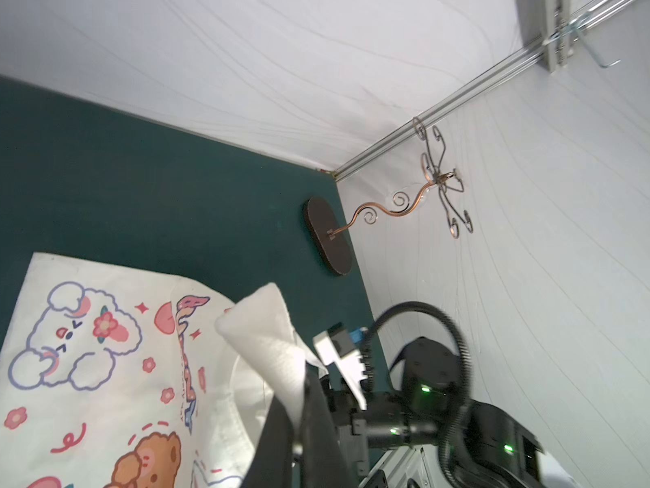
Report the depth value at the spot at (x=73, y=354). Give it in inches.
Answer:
11.8 in from the camera.
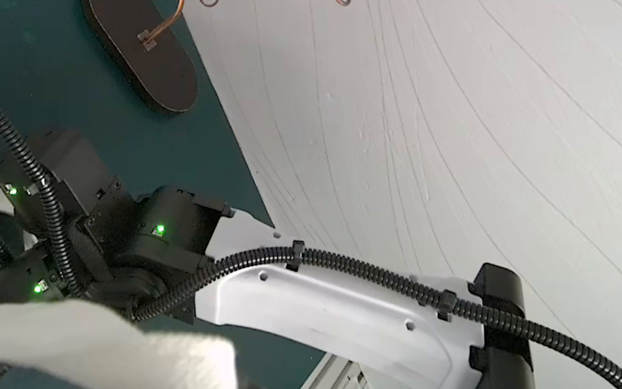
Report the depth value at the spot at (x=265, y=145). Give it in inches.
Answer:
33.8 in from the camera.
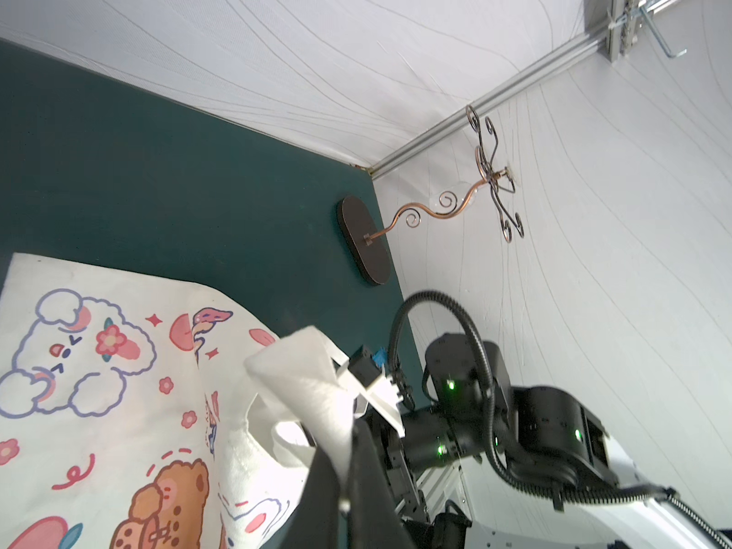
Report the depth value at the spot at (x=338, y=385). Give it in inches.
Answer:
3.7 in from the camera.
